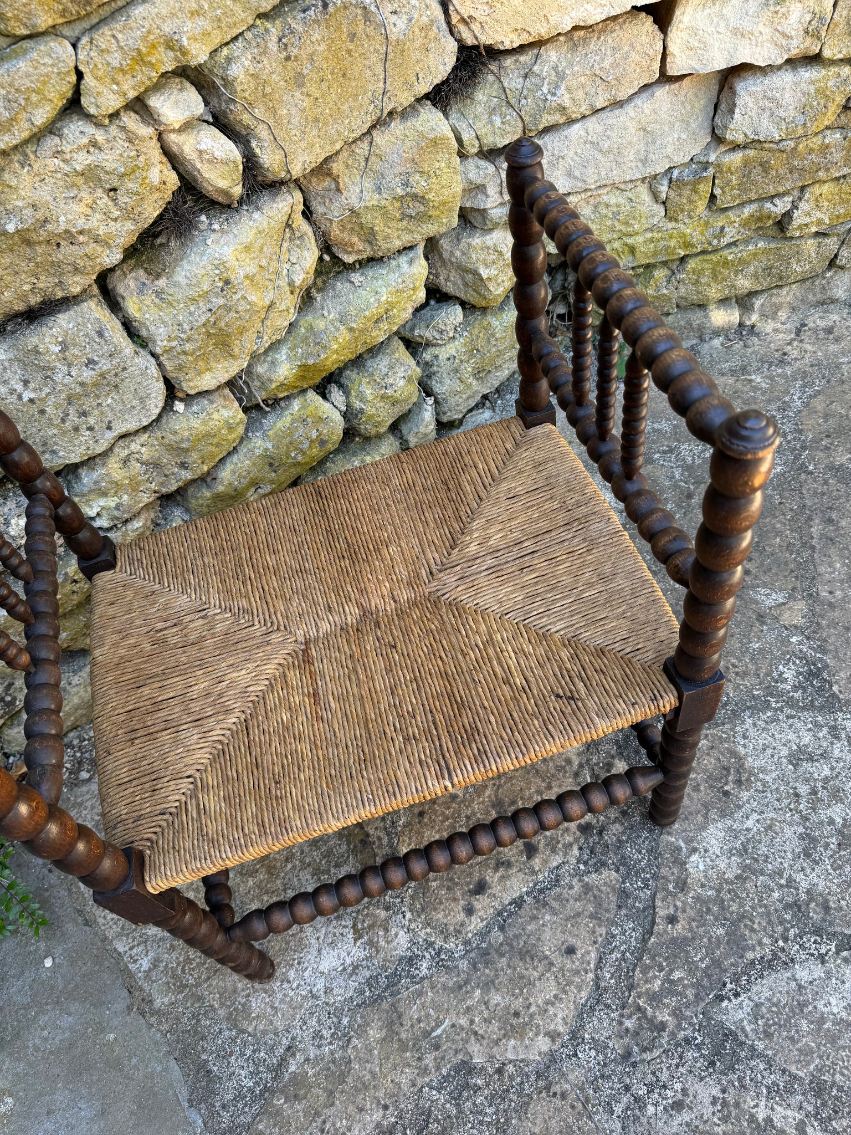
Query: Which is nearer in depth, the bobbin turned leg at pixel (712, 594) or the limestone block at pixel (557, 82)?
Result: the bobbin turned leg
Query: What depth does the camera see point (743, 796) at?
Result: approx. 114.7cm
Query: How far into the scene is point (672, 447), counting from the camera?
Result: approx. 150.7cm
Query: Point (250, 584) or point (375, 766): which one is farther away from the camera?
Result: point (250, 584)
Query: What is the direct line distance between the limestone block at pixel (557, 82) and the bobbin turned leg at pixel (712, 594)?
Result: approx. 78.8cm
